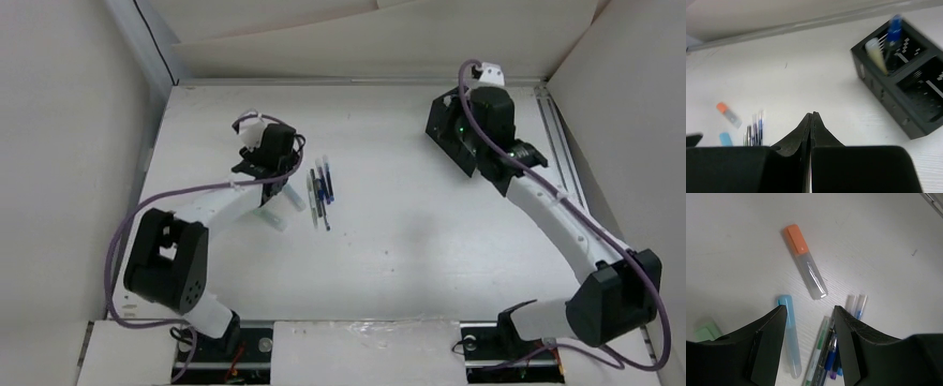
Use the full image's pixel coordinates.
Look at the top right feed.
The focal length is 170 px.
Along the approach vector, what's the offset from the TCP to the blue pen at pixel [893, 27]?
18.9 centimeters
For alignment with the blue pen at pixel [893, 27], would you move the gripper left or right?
Right
